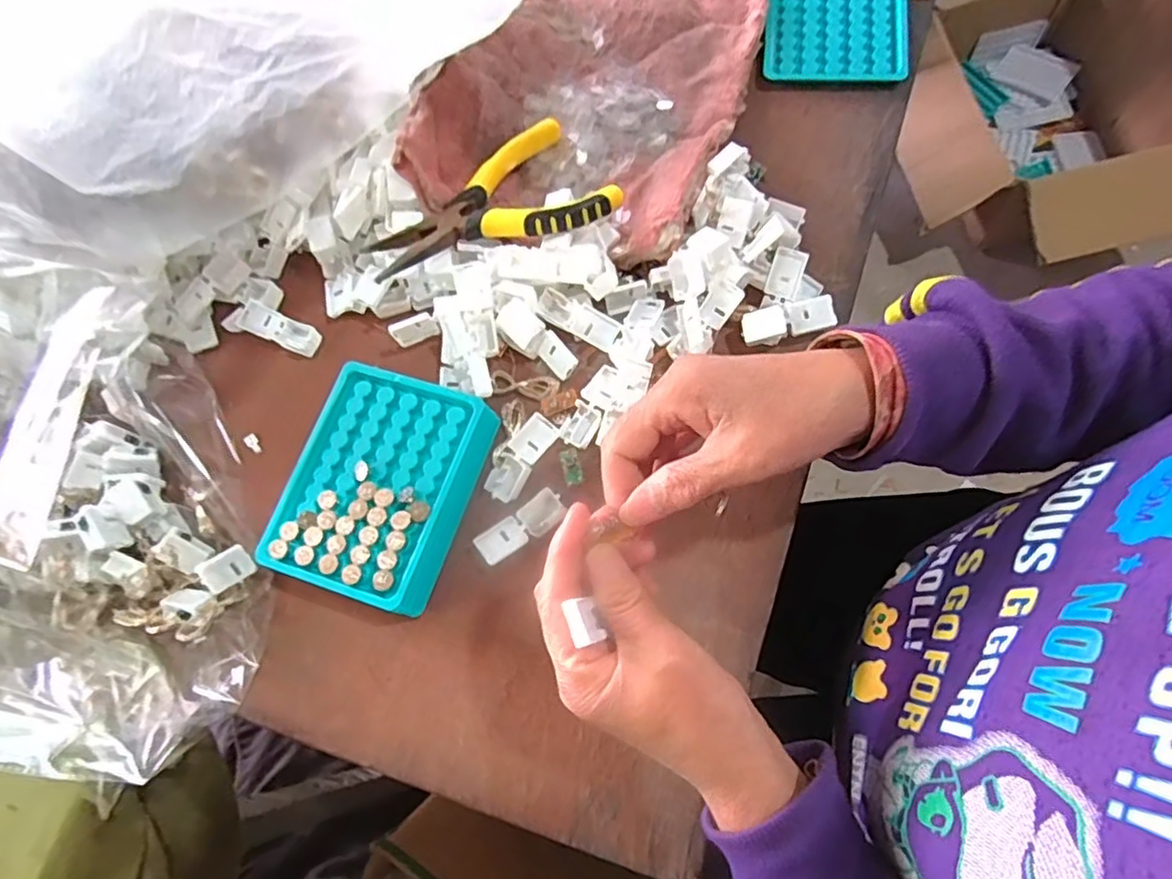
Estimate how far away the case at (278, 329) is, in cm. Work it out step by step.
Opposite edges: (232, 312), (321, 344)
Actual size: about 6.3 cm
Size in pixels = sqrt((321 - 232)^2 + (344 - 312)^2) = 95 px
Focal length: about 630 px
Distance = focal length * actual size / size in pixels = 630 * 6.3 / 95 = 41.8 cm
